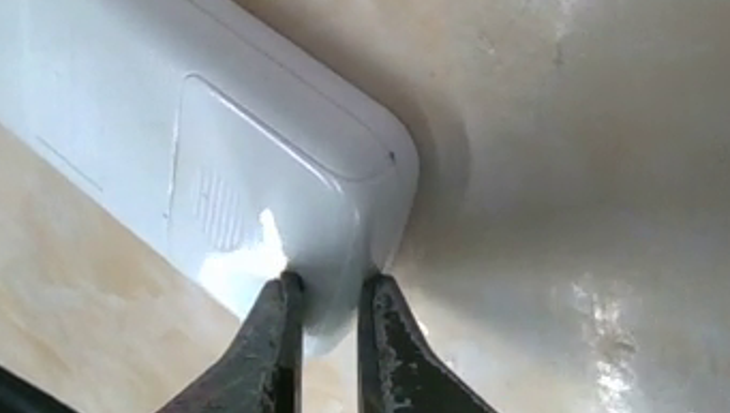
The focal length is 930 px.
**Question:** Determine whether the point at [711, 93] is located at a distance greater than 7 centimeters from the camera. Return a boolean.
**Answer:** True

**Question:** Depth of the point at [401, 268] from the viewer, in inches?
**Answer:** 6.0 inches from the camera.

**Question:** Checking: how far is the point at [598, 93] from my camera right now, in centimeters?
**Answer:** About 10.8 centimeters.

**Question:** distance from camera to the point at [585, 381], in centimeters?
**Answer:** I'd estimate 14.1 centimeters.

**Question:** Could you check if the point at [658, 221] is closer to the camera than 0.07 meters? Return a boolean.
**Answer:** False

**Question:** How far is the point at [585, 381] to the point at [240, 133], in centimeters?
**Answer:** 6.3 centimeters

